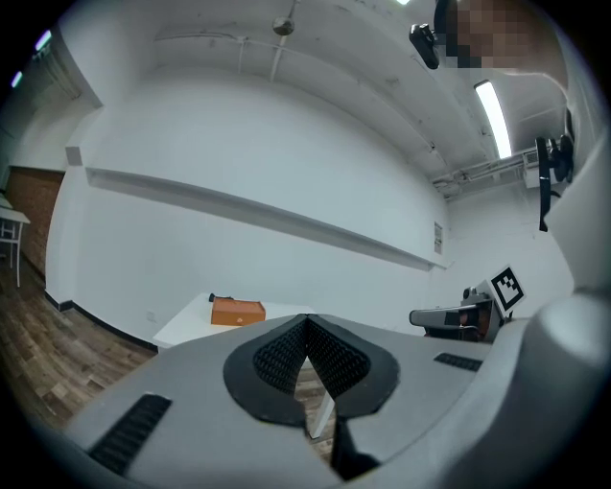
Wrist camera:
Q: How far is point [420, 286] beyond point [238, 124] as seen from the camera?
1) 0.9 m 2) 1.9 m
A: 1) 0.9 m
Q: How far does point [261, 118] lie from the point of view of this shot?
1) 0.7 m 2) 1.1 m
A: 2) 1.1 m
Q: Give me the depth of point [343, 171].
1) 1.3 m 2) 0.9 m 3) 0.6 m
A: 1) 1.3 m
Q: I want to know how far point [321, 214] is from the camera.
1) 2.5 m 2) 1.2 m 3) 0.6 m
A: 2) 1.2 m
